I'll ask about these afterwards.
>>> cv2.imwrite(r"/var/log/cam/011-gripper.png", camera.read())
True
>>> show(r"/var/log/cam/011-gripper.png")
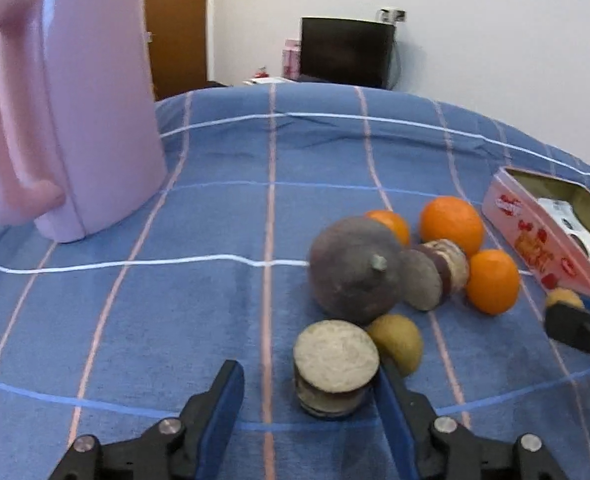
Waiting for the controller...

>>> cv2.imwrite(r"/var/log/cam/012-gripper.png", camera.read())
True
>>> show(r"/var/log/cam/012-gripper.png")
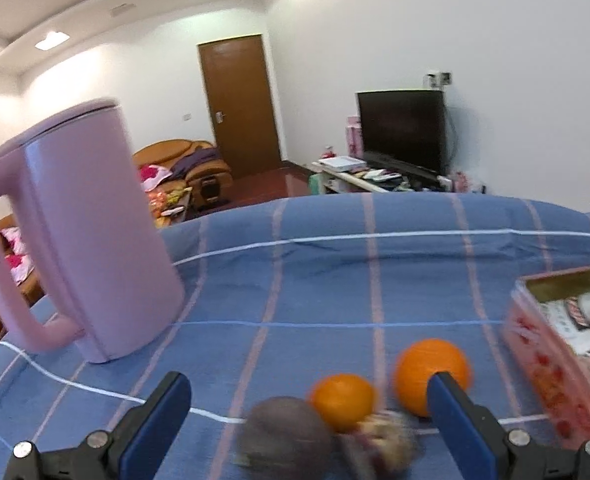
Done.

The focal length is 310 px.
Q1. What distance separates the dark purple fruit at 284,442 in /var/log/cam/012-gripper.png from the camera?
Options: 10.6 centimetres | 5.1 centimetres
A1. 10.6 centimetres

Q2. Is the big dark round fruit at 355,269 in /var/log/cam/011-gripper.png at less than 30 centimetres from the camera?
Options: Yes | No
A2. Yes

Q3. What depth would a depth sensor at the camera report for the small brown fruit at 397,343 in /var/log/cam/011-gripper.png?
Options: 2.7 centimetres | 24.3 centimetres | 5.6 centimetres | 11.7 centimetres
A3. 11.7 centimetres

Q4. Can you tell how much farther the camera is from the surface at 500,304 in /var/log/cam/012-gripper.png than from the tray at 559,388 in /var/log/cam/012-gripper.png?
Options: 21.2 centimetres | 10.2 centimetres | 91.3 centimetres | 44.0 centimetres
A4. 10.2 centimetres

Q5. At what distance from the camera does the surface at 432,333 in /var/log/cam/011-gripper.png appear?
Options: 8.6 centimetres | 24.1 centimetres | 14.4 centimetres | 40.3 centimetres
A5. 14.4 centimetres

